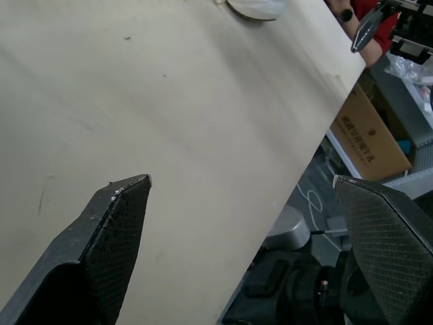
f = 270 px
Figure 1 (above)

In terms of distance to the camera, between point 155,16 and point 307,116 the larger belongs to point 307,116.
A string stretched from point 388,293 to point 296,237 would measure 37 cm.
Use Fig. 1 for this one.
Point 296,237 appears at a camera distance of 42 cm.
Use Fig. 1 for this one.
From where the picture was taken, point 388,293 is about 7 cm away.
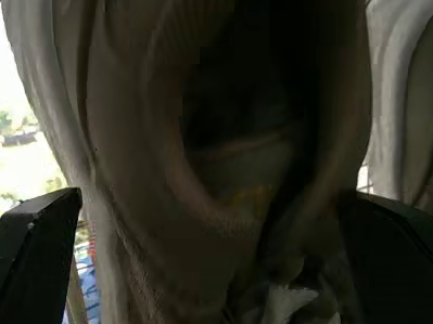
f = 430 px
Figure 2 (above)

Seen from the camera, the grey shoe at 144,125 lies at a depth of 8 cm.
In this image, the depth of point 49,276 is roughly 8 cm.
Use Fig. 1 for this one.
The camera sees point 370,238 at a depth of 8 cm.
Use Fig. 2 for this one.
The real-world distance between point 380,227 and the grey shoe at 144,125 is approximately 5 cm.
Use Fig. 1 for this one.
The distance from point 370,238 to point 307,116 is 28 cm.
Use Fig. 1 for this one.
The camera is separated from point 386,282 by 7 cm.
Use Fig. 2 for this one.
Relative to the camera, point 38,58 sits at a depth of 11 cm.
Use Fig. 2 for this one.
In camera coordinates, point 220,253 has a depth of 9 cm.
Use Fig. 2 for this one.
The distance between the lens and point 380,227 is 9 cm.
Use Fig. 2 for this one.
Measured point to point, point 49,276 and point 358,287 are 6 cm apart.
